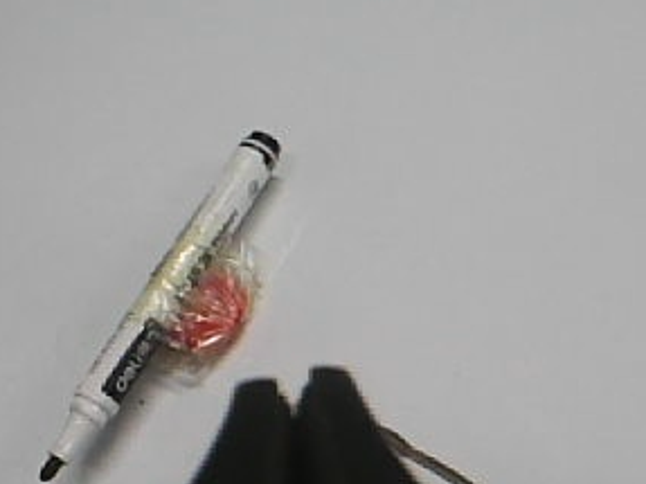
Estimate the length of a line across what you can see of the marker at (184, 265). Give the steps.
Actual span: about 13.7 cm
Opposite edges: (44, 480), (269, 137)
Span in pixels = sqrt((269 - 44)^2 + (480 - 137)^2) = 410 px
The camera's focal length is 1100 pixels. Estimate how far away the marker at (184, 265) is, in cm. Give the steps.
Distance = focal length * actual span / span in pixels = 1100 * 13.7 / 410 = 36.8 cm
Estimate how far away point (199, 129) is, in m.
0.44
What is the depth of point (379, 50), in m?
0.43
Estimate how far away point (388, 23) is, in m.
0.44
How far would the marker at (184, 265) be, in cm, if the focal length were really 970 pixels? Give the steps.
Distance = focal length * actual span / span in pixels = 970 * 13.7 / 410 = 32.4 cm
